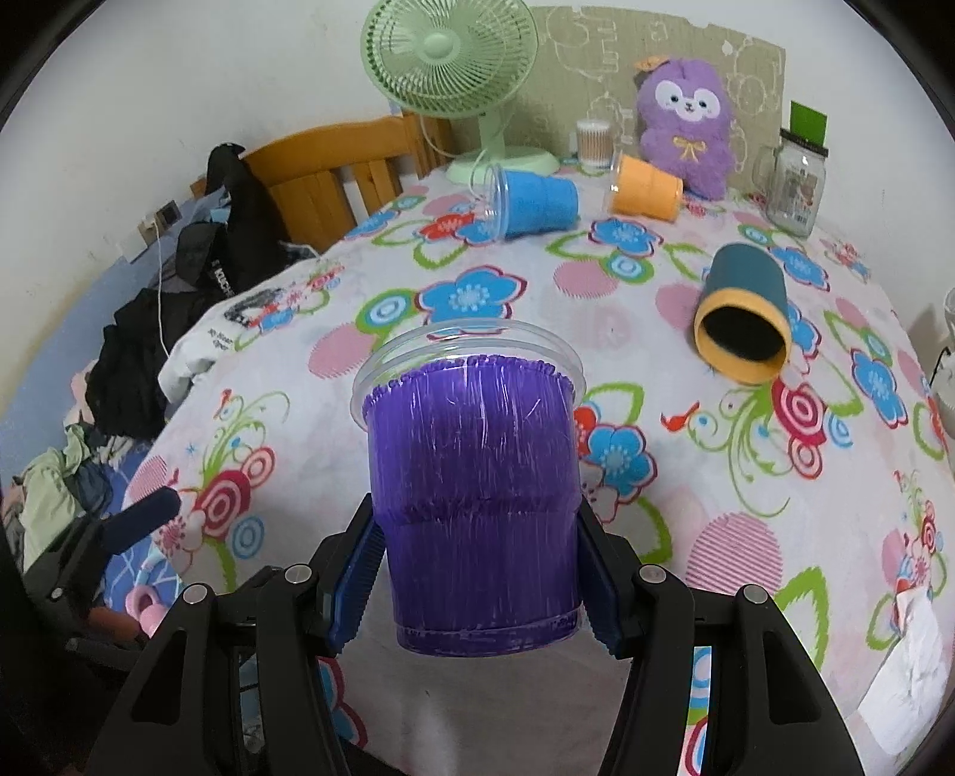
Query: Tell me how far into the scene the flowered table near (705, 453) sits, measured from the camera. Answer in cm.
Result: 17.0 cm.
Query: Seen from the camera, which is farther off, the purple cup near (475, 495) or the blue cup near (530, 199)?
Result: The blue cup.
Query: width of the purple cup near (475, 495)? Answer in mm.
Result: 58 mm.
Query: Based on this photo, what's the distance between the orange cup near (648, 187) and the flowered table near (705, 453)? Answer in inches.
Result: 11.1 in.
